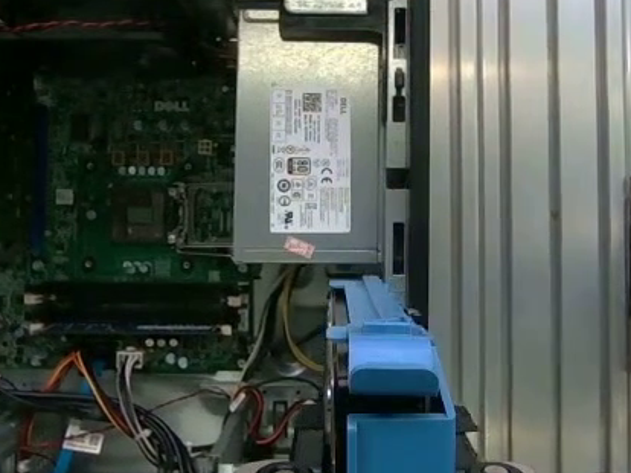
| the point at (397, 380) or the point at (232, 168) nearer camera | The point at (397, 380). |
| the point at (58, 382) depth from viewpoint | 17.0 inches. |
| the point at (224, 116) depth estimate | 18.2 inches. |
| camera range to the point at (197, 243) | 18.0 inches. |
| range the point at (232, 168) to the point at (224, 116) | 1.6 inches. |
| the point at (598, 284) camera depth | 18.8 inches. |
